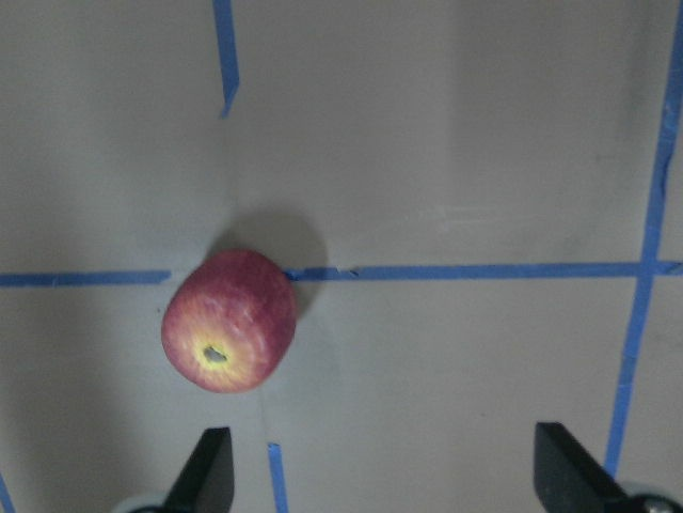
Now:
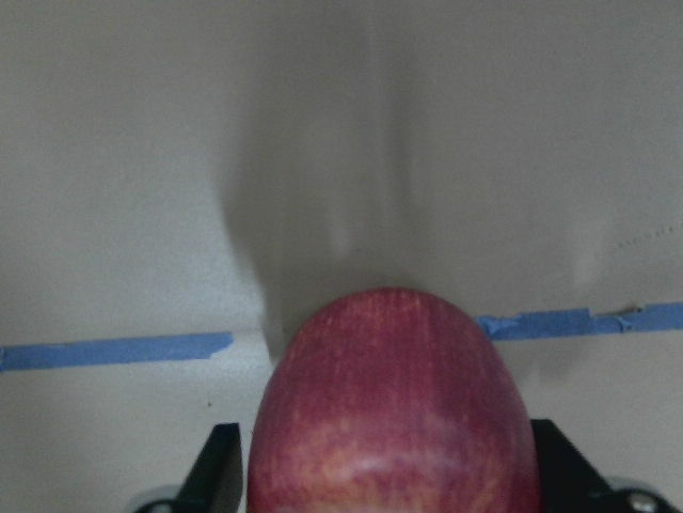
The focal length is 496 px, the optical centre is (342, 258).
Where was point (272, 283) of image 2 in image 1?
[190, 246]
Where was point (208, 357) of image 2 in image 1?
[159, 282]
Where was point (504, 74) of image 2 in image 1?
[283, 160]
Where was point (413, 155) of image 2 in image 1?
[249, 190]
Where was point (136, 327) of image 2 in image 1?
[125, 265]
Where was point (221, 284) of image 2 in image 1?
[166, 245]
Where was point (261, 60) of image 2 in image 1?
[185, 148]
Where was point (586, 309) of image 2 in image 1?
[335, 267]
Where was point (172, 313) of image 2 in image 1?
[143, 259]
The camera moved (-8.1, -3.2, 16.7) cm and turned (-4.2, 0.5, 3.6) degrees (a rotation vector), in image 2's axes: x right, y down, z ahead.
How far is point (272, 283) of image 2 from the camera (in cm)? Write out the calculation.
Match in image 1: (190, 246)
Lens distortion: small
With the camera's turn undone = (190, 246) rotated by (4.2, -0.5, -3.6) degrees = (183, 219)
Parallax in x = 183 - 272 = -89 px
Pixels from centre = 183 - 342 = -159 px
Depth = (focal length * move right - pixels from centre * move ahead) / parallax = (496 * (-8.1) - (-159) * 16.7) / (-89) = (-4017.6 - (-2655.3)) / (-89) = -1362.3 / (-89) = 15.3 cm
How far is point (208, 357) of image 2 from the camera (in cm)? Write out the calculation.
Match in image 1: (159, 282)
Lens distortion: small
With the camera's turn undone = (159, 282) rotated by (4.2, -0.5, -3.6) degrees = (155, 257)
Parallax in y = 257 - 357 = -100 px
Pixels from centre = 257 - 258 = -1 px
Depth = (focal length * move down - pixels from centre * move ahead) / parallax = (496 * (-3.2) - (-1) * 16.7) / (-100) = (-1587.2 - (-16.7)) / (-100) = -1570.5 / (-100) = 15.7 cm
